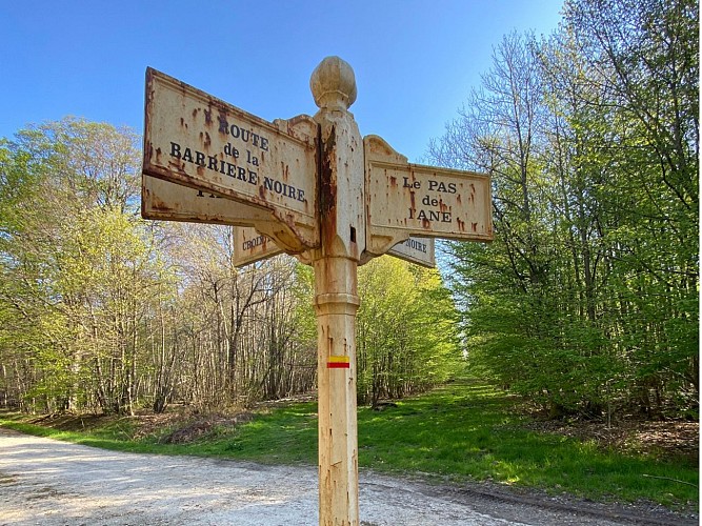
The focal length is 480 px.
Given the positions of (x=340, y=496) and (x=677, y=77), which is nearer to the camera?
(x=340, y=496)

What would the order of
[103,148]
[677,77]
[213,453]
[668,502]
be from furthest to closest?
[103,148] → [213,453] → [677,77] → [668,502]

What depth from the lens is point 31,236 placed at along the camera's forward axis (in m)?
17.0

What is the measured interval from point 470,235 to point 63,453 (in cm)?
1199

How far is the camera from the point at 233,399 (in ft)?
54.7

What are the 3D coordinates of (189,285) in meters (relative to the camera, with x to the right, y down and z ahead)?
(-6.17, 0.87, 18.27)

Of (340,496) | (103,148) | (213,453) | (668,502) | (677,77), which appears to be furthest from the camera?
(103,148)

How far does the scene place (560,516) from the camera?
5.14 m

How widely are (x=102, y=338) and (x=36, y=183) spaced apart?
6963mm

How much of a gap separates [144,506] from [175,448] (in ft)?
20.0

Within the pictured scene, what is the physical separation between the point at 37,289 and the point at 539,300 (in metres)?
16.3

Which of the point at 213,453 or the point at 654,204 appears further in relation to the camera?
the point at 213,453

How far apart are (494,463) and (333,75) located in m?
7.04

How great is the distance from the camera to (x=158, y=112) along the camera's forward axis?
1.59 metres

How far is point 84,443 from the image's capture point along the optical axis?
42.8 feet

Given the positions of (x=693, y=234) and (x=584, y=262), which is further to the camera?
(x=584, y=262)

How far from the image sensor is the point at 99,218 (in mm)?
16578

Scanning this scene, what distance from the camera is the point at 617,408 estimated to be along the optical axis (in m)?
9.37

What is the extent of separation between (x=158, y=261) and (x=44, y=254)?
3744 millimetres

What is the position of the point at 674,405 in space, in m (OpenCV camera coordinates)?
(6.43, 2.84, 9.49)

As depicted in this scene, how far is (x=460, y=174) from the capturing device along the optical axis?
2482 mm

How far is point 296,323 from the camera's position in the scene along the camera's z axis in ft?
65.8

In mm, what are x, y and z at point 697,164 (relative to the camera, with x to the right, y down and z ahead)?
(5017, -1426, 6906)
